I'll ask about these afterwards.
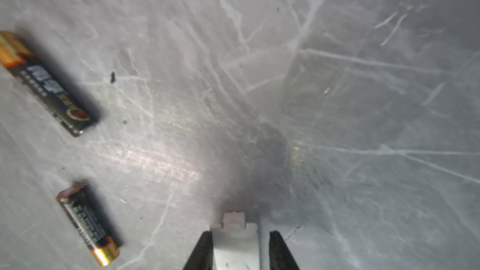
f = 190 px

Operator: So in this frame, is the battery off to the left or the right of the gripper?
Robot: Left
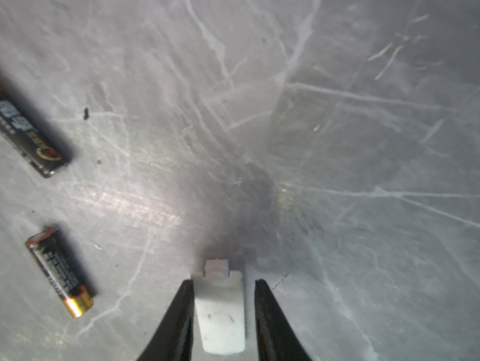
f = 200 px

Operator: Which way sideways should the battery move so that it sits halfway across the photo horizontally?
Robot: Right
